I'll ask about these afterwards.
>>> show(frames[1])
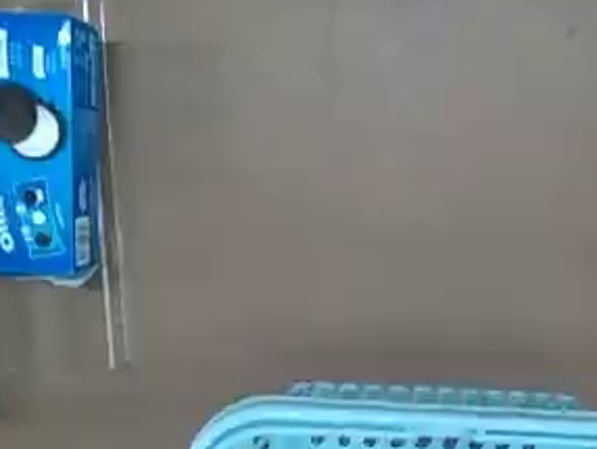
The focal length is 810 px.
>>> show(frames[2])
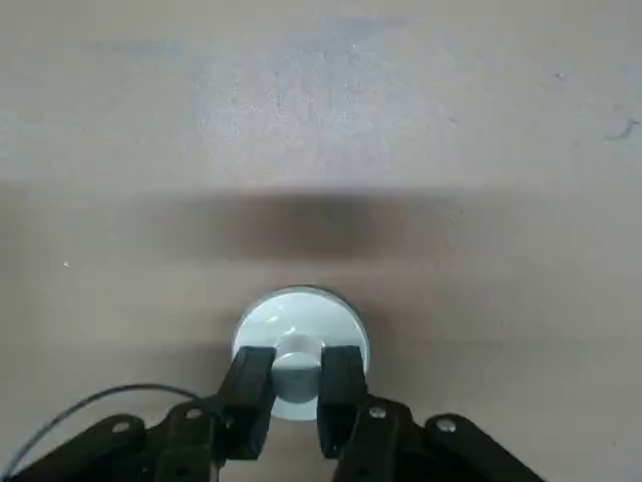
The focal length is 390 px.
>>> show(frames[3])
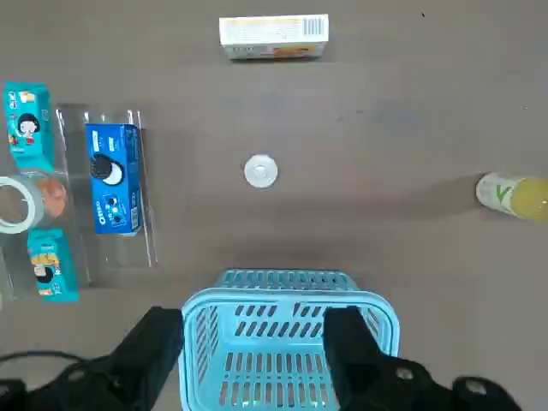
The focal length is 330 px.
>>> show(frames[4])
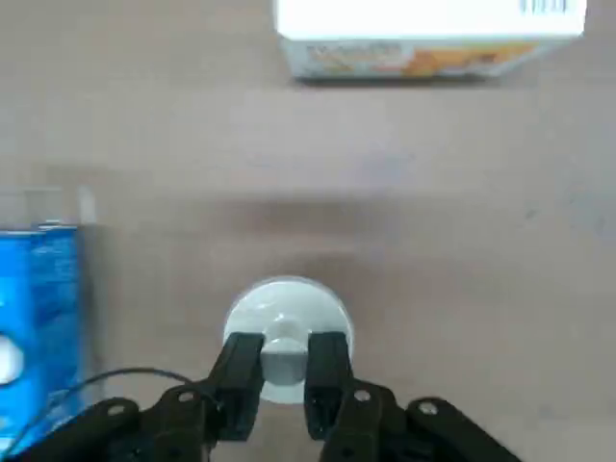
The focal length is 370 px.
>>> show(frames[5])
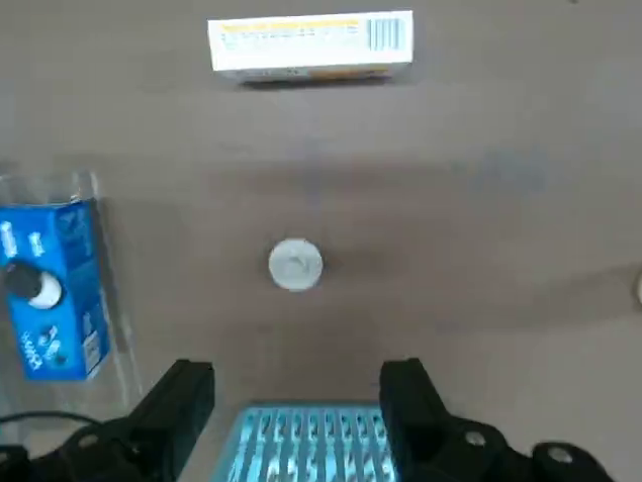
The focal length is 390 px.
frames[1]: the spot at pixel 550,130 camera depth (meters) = 0.618
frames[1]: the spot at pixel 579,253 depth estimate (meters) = 0.623
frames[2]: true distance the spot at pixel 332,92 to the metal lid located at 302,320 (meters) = 0.094
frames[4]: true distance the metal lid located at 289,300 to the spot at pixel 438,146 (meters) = 0.203
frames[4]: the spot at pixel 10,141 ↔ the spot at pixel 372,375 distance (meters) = 0.350
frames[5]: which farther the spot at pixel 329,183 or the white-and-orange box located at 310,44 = spot at pixel 329,183
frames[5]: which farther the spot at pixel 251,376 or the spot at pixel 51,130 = spot at pixel 251,376
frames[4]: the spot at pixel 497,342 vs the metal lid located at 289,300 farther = spot at pixel 497,342
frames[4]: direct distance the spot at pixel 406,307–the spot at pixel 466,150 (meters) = 0.136
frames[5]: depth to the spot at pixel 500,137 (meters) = 0.410
